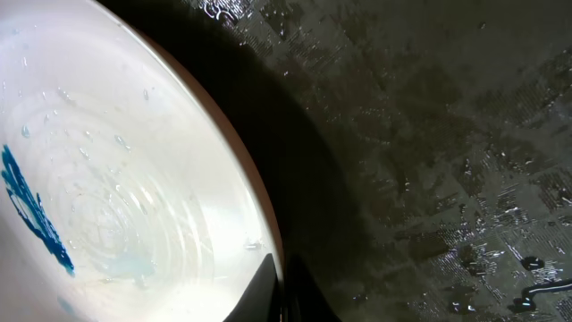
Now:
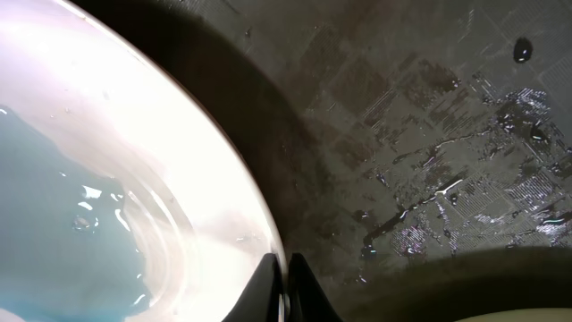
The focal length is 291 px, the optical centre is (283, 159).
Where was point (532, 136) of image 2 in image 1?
out of view
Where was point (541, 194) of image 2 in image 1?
out of view
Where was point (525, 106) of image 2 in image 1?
out of view
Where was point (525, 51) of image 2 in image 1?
out of view
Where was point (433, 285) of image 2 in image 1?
out of view
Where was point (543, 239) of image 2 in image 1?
out of view
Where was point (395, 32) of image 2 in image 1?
out of view
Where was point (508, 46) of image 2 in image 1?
out of view
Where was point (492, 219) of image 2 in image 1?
out of view
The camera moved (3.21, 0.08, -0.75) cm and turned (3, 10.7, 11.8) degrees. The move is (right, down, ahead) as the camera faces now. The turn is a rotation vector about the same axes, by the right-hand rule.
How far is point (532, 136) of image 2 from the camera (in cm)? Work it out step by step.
Same point in image 1: out of view, so can't triangulate
Estimated depth ≈ 8.0 cm
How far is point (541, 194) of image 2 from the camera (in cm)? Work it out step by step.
Same point in image 1: out of view, so can't triangulate
Estimated depth ≈ 8.8 cm
